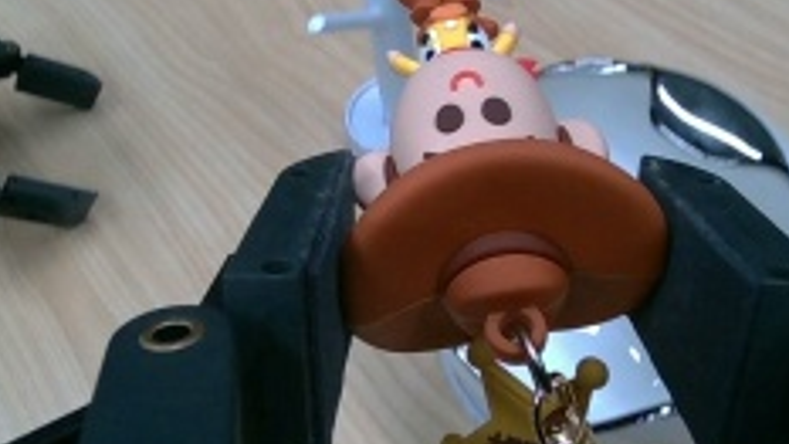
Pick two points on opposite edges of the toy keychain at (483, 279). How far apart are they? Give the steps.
Real size ≈ 4.0 cm
Edges: (346, 277), (654, 282)
Apparent size = √((654 − 346)² + (282 − 277)²) = 308 px
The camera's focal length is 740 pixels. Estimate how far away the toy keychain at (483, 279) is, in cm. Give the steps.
Distance = focal length × real size ÷ apparent size = 740 × 4.0 ÷ 308 = 9.6 cm
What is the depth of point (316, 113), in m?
0.397
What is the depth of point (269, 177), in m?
0.374
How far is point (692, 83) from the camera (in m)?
0.230
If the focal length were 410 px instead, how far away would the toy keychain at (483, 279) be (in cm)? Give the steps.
Distance = focal length × real size ÷ apparent size = 410 × 4.0 ÷ 308 = 5.3 cm
